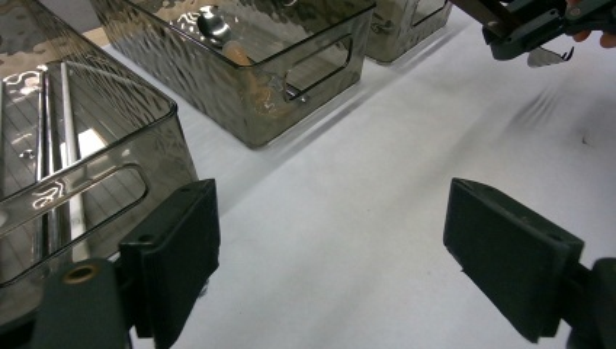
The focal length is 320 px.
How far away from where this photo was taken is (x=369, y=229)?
215 mm

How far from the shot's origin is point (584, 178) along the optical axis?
0.25 m

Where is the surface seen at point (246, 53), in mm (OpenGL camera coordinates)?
(-69, 137, -355)

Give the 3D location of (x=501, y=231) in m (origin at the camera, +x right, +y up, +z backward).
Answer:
(0.047, -0.014, -0.076)

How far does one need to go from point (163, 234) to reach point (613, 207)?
30.6 cm

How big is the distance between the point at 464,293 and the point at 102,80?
30.9 cm

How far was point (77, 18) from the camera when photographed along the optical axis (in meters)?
0.37

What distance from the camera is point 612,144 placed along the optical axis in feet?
0.91

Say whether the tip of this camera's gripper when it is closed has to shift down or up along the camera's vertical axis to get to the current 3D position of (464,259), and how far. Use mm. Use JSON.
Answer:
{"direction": "down", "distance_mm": 17}

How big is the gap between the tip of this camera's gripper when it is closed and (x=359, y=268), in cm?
10.0

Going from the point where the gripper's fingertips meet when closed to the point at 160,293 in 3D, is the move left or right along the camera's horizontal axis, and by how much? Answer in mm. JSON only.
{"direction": "left", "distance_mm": 40}

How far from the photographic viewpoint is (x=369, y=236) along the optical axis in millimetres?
212

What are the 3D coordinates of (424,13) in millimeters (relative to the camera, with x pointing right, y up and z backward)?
(131, 180, -350)

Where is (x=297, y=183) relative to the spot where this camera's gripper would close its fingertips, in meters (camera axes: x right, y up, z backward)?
(-0.018, 0.001, -0.125)

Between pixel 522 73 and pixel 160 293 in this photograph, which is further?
pixel 522 73

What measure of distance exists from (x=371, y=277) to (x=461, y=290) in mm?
54

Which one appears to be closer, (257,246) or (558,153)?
(257,246)

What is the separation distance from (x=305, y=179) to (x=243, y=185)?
0.05 m

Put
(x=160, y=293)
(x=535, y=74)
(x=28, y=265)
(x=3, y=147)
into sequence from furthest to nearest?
(x=535, y=74)
(x=3, y=147)
(x=28, y=265)
(x=160, y=293)

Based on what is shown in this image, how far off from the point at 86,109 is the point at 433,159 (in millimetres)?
309

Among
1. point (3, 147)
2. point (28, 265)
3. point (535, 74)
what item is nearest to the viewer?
point (28, 265)

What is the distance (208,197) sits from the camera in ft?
0.29

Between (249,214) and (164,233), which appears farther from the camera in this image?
(249,214)

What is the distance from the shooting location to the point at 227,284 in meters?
0.19

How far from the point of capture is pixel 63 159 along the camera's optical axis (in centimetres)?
24.4

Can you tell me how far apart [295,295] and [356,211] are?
0.239ft

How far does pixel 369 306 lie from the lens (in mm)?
182
